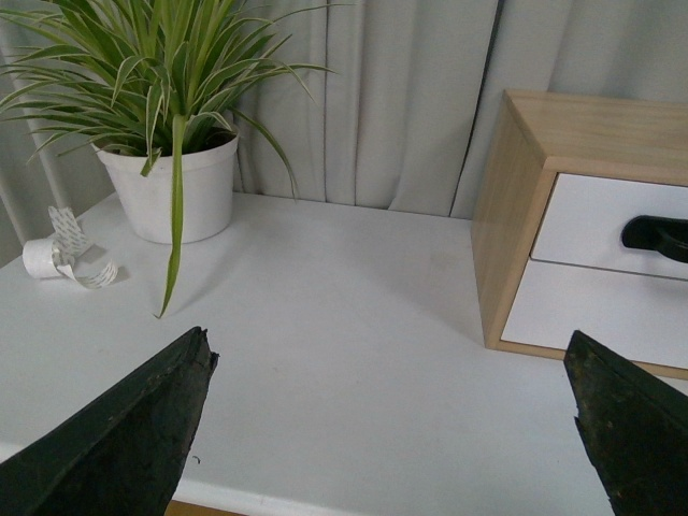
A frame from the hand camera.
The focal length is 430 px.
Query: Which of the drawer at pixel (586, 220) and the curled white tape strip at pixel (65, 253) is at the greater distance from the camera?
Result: The curled white tape strip.
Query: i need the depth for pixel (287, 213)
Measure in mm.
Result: ~686 mm.
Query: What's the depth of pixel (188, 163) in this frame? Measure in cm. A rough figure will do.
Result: ~51 cm.
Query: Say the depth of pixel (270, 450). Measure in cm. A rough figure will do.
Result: ~34 cm.
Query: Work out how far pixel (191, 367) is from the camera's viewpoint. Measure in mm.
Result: ~87 mm.
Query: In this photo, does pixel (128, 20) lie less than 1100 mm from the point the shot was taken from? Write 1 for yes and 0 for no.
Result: 1
